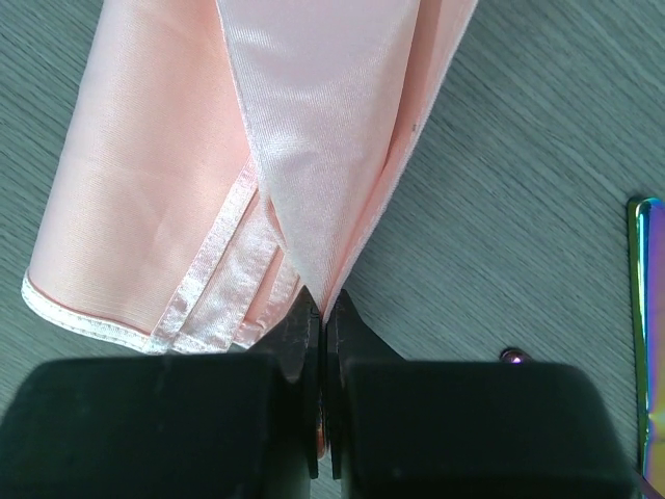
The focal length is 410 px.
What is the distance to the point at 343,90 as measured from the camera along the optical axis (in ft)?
0.444

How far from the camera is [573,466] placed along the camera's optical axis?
0.029 metres

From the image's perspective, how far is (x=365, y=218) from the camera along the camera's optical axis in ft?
0.430

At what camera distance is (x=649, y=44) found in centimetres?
14.2

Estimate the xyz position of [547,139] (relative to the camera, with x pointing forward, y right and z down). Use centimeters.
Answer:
(15.1, 8.0, -4.1)

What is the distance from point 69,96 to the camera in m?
0.148

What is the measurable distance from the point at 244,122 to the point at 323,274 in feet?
0.208

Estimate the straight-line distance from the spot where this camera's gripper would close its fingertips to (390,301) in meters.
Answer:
0.032

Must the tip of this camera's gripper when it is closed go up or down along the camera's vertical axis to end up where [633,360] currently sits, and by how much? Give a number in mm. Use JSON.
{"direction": "down", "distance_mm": 30}

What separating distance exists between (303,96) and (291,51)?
16mm

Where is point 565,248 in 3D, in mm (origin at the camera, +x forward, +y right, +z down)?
(162, 93, 0)

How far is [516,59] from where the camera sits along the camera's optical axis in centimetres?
14.4

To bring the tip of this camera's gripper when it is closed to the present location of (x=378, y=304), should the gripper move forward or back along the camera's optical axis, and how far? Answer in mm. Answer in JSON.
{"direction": "forward", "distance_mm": 19}

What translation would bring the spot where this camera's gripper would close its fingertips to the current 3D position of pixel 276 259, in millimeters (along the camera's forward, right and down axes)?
(7, -19, -14)

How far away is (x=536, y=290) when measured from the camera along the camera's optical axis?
0.167m

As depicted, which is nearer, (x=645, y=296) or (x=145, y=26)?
(x=145, y=26)

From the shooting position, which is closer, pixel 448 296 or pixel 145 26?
pixel 145 26

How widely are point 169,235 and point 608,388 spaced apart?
0.197 metres

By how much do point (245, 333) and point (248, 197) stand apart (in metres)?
0.054

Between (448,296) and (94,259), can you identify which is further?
(448,296)

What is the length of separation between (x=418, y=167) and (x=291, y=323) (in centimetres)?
8.2

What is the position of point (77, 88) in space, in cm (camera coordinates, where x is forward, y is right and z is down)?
(14.7, -9.4, -5.8)

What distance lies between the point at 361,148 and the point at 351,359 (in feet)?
0.251

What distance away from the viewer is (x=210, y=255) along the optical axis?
0.154 meters

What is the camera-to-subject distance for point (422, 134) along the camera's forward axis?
15.1cm
